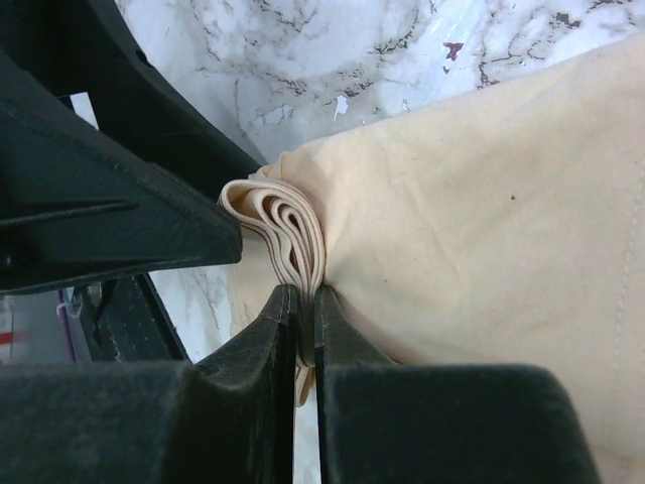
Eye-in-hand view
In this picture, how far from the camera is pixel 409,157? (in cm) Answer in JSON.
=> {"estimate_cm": 12.4}
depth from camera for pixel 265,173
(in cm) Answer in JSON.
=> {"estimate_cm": 16.7}
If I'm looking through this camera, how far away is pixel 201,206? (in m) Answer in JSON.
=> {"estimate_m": 0.126}
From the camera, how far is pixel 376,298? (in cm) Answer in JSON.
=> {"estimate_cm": 13.2}
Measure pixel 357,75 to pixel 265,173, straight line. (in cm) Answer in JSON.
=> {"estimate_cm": 5.4}
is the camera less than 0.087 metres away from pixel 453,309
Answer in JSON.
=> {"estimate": false}
